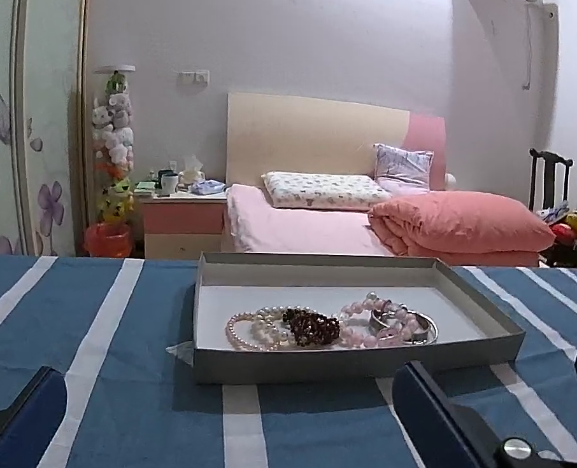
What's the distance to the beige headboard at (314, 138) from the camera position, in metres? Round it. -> 2.34 m
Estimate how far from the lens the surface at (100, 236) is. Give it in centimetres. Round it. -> 190 cm
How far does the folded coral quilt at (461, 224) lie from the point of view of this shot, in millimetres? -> 1346 mm
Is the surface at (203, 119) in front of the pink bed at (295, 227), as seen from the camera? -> no
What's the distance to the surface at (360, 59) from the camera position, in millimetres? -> 2314 mm
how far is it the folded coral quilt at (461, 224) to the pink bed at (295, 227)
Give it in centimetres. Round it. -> 70 cm
